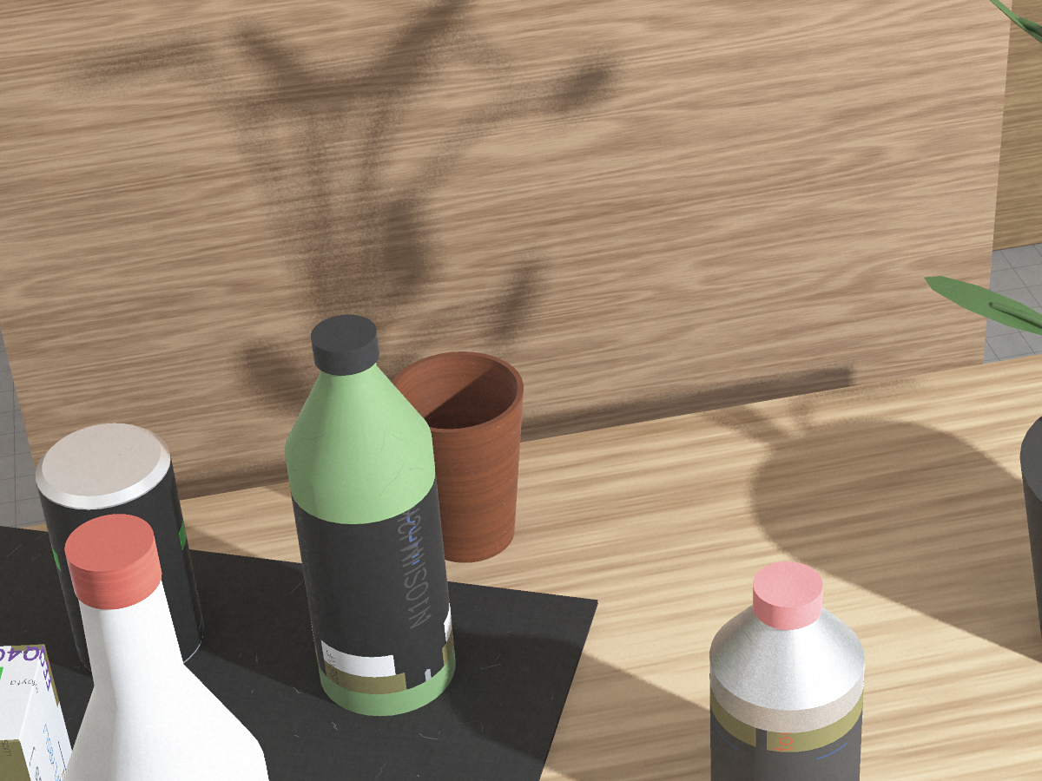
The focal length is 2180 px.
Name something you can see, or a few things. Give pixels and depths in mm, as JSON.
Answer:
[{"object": "bottle", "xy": [786, 685], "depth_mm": 938}]

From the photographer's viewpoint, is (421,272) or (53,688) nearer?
(53,688)

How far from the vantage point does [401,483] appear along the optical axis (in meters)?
1.003

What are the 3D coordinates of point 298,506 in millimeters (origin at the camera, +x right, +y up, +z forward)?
(-105, -54, 1023)

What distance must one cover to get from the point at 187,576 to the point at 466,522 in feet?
0.501

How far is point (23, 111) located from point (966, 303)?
27.26 inches

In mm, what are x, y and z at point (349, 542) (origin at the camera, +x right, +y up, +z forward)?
(-80, -71, 1015)

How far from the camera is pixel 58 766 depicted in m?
1.041

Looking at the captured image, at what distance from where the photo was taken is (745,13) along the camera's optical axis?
150.6 centimetres

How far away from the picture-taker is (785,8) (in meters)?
1.509

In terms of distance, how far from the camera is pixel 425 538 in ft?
3.389

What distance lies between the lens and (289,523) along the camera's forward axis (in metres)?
1.212

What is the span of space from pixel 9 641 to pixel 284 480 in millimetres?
527

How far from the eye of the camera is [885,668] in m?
1.091

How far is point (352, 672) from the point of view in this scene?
106.7 centimetres

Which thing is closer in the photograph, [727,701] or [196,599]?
[727,701]

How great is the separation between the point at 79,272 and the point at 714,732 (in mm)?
709

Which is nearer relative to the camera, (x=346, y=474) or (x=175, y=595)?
(x=346, y=474)
